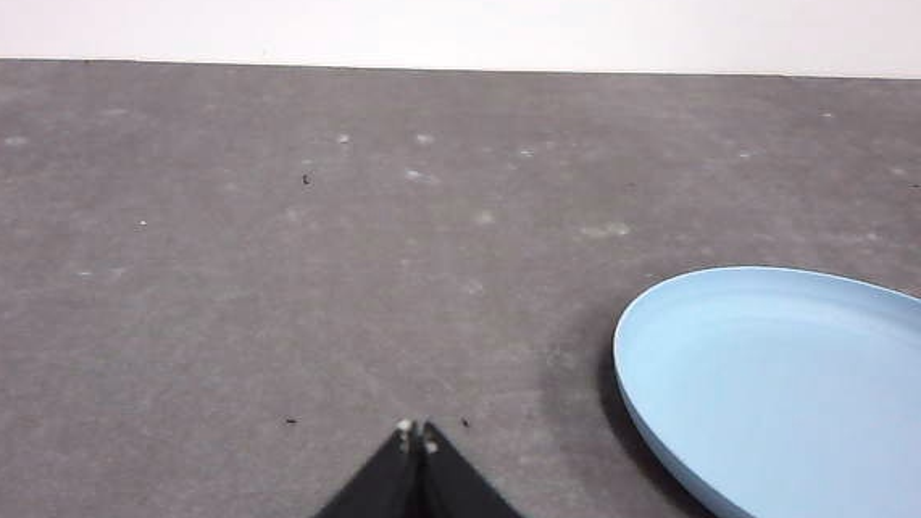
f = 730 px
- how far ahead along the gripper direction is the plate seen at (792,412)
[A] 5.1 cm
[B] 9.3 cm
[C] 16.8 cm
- [C]
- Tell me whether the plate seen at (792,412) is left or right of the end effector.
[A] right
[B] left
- [A]
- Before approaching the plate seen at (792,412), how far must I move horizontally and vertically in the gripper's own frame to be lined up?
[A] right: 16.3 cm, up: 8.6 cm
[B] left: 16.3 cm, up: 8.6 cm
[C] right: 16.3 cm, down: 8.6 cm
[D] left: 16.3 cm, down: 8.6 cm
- [C]
